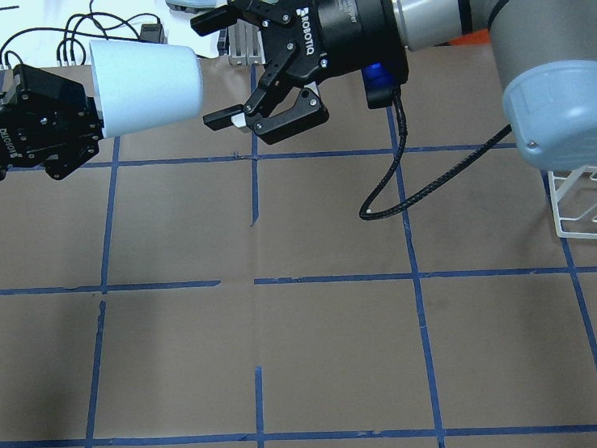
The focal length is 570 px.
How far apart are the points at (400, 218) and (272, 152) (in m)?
0.249
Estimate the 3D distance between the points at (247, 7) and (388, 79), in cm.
13.8
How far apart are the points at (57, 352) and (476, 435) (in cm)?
61.4
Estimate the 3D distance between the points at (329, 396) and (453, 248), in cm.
31.3
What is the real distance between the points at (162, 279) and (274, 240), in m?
0.190
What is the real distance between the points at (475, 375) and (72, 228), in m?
0.672
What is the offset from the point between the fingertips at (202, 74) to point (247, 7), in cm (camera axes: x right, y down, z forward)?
4.0, -4.5, -3.0
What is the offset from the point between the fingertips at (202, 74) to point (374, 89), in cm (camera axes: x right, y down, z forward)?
15.3, 1.3, -0.1
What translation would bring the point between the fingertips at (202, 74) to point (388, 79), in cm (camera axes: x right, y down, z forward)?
16.6, 0.5, -0.1
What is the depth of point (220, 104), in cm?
103.6
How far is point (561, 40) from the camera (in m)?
0.341
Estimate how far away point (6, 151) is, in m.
0.485
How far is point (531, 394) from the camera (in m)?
0.794
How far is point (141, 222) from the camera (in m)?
0.941
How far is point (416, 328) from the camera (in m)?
0.837
